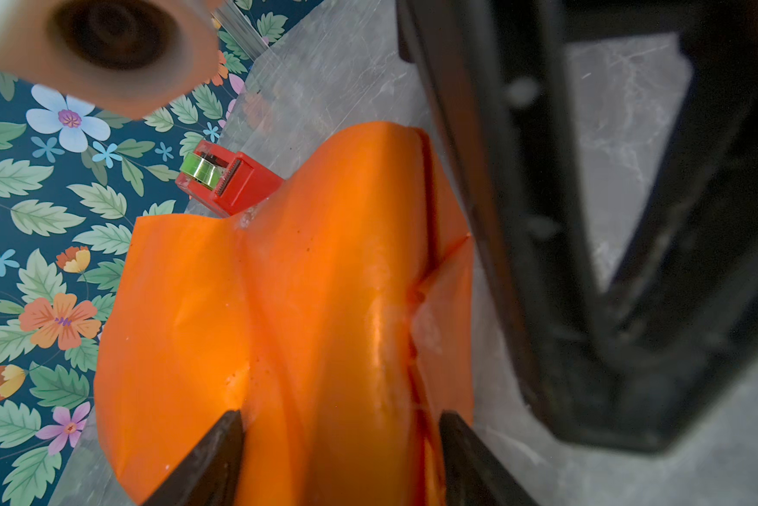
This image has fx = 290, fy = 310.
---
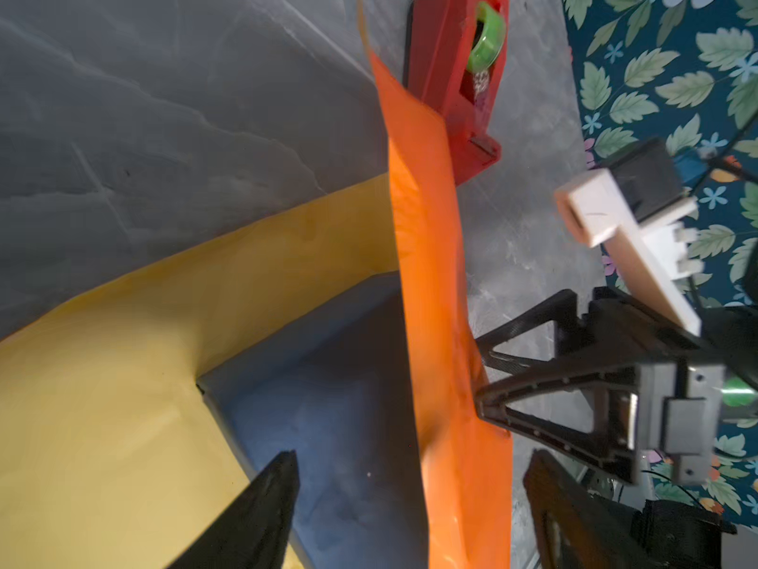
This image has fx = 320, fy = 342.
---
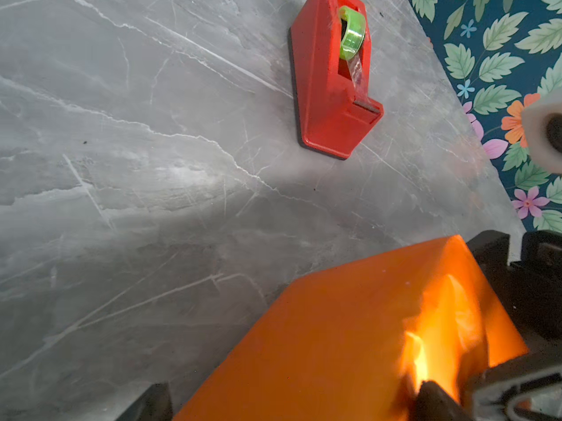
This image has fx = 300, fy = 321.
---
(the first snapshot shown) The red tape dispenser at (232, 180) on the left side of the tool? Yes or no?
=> yes
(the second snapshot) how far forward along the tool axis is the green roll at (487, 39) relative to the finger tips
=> 23.2 cm
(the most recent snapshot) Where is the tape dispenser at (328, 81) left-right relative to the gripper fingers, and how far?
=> 3.5 cm to the right
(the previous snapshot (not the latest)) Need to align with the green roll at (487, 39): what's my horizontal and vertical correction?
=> 5.8 cm to the right, 13.8 cm up
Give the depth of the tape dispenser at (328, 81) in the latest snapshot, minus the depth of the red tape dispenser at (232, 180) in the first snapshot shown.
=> 4.3 cm
